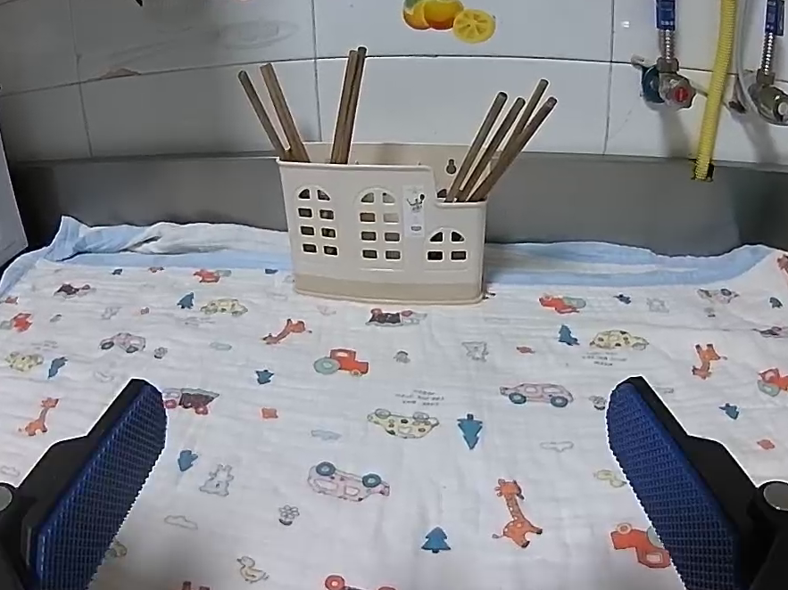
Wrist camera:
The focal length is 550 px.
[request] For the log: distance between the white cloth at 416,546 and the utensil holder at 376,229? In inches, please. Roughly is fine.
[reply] 12 inches.
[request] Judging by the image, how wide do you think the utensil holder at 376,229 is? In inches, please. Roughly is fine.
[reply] 7 inches.
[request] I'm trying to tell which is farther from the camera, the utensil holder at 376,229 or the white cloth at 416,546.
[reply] The utensil holder.
